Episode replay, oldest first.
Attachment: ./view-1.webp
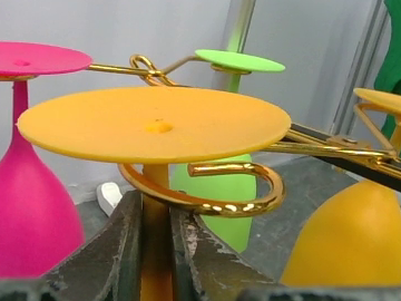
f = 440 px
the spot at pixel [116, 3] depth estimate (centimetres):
53
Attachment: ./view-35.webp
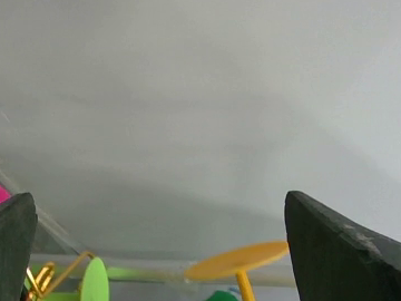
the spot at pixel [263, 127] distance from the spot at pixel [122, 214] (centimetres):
35
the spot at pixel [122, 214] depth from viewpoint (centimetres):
80
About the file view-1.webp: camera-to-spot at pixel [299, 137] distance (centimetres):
22
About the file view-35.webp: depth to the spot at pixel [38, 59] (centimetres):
50
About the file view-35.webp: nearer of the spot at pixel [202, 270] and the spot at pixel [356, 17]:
spot at pixel [202, 270]
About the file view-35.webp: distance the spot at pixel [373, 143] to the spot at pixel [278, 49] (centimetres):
21
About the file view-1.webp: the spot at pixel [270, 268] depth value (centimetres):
57
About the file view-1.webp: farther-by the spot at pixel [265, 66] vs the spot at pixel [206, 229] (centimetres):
24
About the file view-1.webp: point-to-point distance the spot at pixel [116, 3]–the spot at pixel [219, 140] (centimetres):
47
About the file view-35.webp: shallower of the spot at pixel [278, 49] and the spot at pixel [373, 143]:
spot at pixel [278, 49]
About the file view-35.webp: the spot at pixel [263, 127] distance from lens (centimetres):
58
